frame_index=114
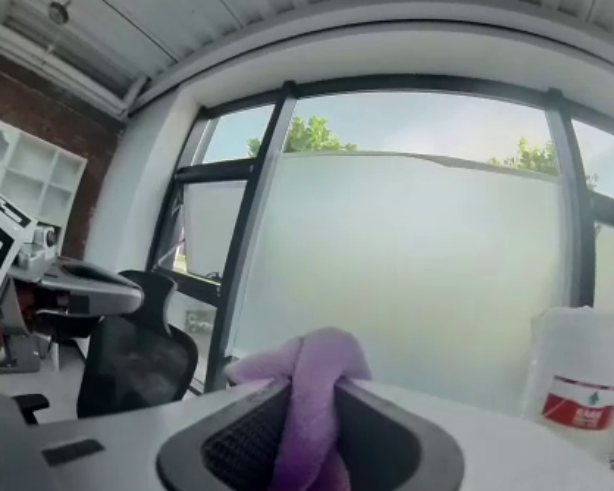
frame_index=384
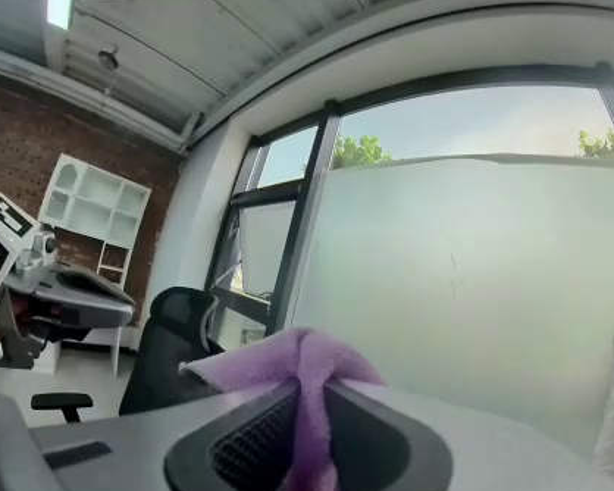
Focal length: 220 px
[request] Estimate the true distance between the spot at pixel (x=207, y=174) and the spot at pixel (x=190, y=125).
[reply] about 0.95 m
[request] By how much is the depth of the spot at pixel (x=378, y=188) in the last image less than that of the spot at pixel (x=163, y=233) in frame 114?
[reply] 0.49 m
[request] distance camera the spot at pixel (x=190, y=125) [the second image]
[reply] about 2.22 m
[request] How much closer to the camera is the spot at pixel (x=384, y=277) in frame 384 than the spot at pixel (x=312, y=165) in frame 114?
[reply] 0.30 m
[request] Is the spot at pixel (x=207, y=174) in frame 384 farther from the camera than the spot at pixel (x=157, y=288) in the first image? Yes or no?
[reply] yes
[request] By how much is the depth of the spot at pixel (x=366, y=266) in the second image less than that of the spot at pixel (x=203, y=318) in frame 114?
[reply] 0.35 m
